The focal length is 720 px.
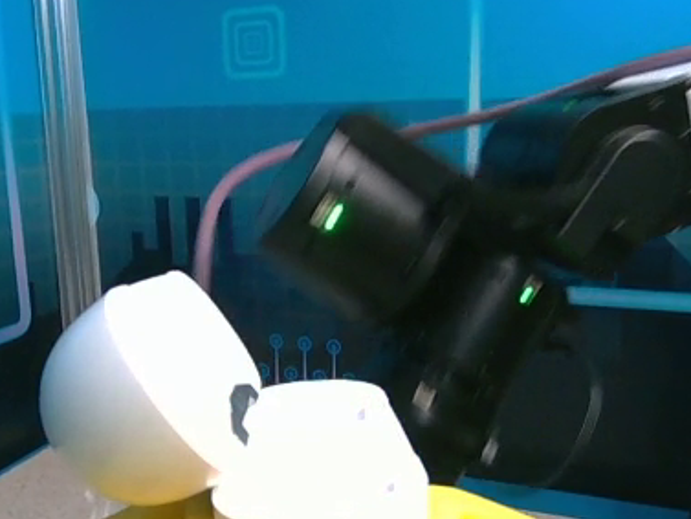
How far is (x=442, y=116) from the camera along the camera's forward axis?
73.4 centimetres

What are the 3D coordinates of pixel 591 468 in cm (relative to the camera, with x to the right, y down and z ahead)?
(25.6, 21.8, 74.9)

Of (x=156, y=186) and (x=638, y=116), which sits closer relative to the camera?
(x=638, y=116)

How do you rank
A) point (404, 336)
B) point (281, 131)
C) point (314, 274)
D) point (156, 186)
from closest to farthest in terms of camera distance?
point (314, 274)
point (404, 336)
point (281, 131)
point (156, 186)

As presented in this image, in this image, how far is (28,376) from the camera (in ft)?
2.82

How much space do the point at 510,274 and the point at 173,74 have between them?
0.65 metres

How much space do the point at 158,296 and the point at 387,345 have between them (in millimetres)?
224

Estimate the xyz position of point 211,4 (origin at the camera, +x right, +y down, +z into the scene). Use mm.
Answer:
(-150, -285, 795)

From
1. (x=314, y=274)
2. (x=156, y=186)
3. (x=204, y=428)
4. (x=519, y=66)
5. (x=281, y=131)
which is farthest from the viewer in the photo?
(x=156, y=186)

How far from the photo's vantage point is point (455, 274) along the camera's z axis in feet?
0.93

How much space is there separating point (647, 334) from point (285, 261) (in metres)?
0.56

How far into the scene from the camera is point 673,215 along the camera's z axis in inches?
11.04

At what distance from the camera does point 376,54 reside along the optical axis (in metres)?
0.74

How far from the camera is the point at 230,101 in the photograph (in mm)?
811

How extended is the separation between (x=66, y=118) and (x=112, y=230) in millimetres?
148

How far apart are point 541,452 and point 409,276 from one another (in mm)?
570

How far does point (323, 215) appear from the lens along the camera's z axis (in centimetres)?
25.0

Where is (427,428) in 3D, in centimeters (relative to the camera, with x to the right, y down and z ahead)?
(3.0, 6.2, 26.5)

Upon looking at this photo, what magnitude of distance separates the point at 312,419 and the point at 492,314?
0.663ft

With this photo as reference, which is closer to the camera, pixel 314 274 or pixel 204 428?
pixel 204 428

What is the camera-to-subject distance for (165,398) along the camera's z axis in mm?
61

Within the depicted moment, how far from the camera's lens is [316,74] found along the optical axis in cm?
77.1

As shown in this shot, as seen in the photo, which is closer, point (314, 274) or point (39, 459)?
point (314, 274)
